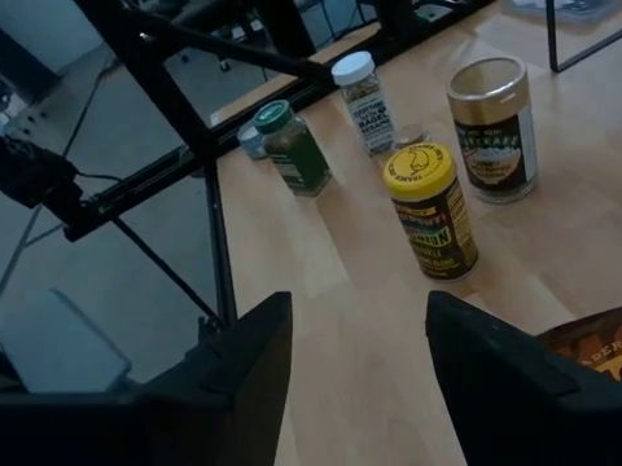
Estimate the depth separation of point <25, 262> relative to point <322, 447>. Give it in cm.

240.7cm

Say how far point <322, 447> is from point <27, 180>. Give it in cm.

60.2cm

For the log: distance between point <441, 83> and point <369, 196>? Give it in cm.

20.8cm

Point <27, 180> is it farther from camera than point <441, 83>? Return a boolean.

true

How far is point <515, 157> from where the picture was taken? Give it in cm.

33.4cm

Quick one: depth of point <109, 104>? Give it in cm.

422.0cm

So how far away from us is point <369, 196> in this picture? Give it in cm.

46.2cm

